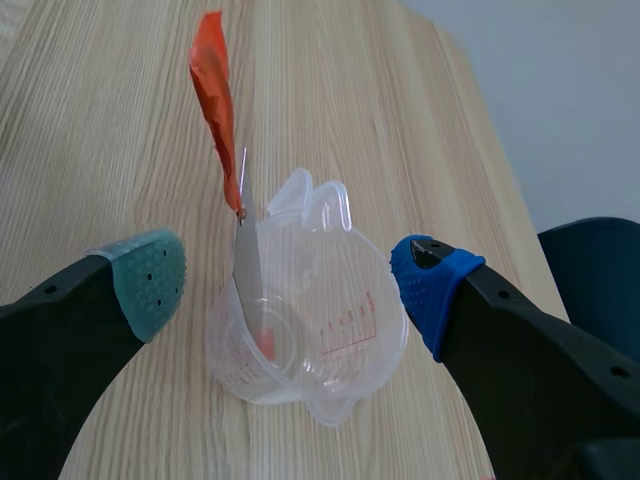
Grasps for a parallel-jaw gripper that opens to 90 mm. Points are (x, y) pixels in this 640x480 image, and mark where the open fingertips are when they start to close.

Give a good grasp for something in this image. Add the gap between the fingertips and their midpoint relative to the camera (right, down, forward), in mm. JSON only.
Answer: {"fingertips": [[170, 166], [236, 120]], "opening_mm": 35, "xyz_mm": [-40, -32, 131]}

